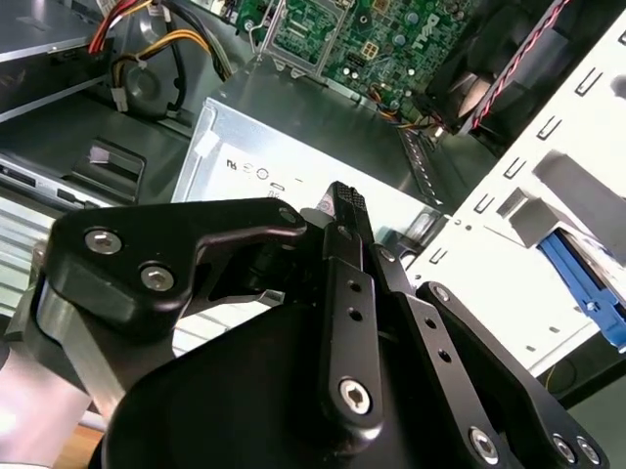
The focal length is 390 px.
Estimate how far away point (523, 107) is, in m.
0.181
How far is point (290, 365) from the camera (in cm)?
7.4
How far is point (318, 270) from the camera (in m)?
0.104
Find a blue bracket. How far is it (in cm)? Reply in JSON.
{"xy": [597, 300], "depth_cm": 28.3}
